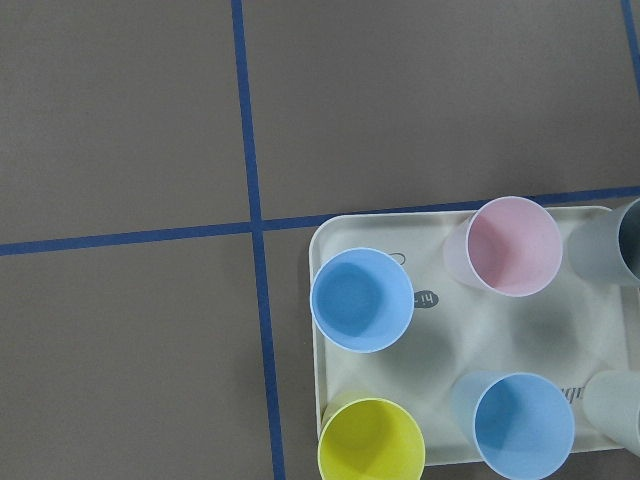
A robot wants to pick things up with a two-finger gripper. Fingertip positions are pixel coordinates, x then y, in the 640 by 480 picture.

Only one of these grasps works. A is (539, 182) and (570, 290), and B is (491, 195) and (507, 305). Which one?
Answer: B

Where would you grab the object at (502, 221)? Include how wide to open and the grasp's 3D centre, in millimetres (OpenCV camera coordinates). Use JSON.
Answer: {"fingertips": [[482, 196], [514, 305]], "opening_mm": 90, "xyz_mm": [141, 6, 370]}

